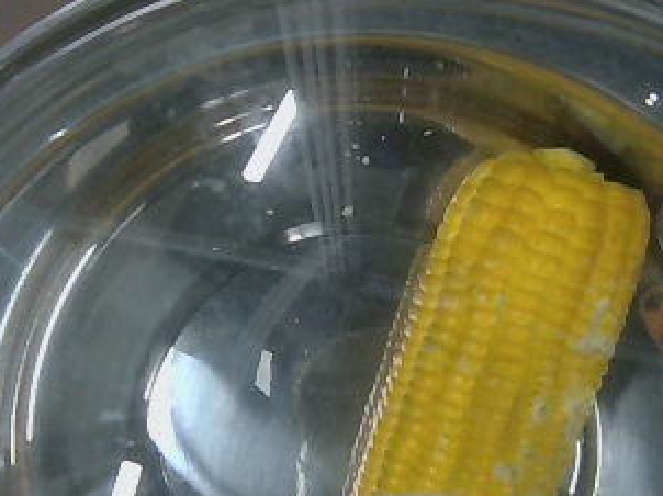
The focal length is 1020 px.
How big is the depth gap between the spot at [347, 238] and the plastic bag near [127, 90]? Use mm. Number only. can't see any plastic bag
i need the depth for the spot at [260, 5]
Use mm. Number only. 194
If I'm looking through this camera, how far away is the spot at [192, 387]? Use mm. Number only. 278
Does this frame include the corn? yes
